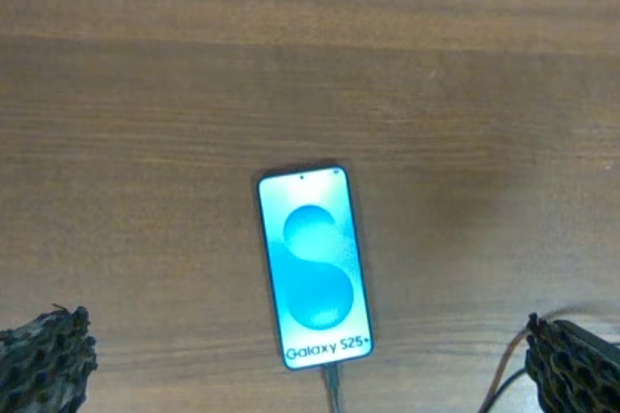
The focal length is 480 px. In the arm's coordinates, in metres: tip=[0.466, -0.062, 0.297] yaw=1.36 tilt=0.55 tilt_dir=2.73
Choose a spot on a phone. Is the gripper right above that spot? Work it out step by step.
Phone: at (311, 237)
Going straight down, the gripper lands at: (273, 241)
Error right in the image: about 0.031 m
Error up in the image: about 0.004 m
Image right, in the arm's axes = (cos(yaw), sin(yaw)) = (cos(1.36), sin(1.36)) = (0.209, 0.978)
Image up, in the arm's axes = (-sin(yaw), cos(yaw)) = (-0.978, 0.209)
Move = error right * image right + error up * image up = 0.031 * (0.209, 0.978) + 0.004 * (-0.978, 0.209) = (0.003, 0.031) m
Target = tip + move = (0.466, -0.062) + (0.003, 0.031) = (0.469, -0.031) m
Distance to move = sqrt(0.003^2 + 0.031^2) = 0.031 m
Lined up (within 0.02 m)? 0.031 >= 0.02, so no
